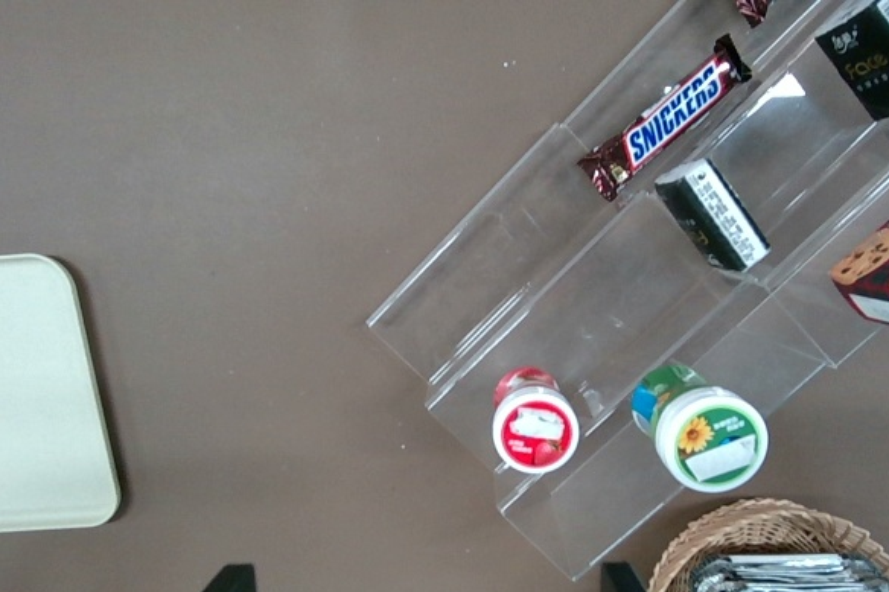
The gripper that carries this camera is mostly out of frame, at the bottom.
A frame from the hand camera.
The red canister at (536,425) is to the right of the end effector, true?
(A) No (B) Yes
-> (B)
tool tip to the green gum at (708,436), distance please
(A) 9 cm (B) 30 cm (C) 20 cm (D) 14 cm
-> (C)
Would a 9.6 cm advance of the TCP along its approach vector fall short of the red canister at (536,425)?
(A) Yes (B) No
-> (A)
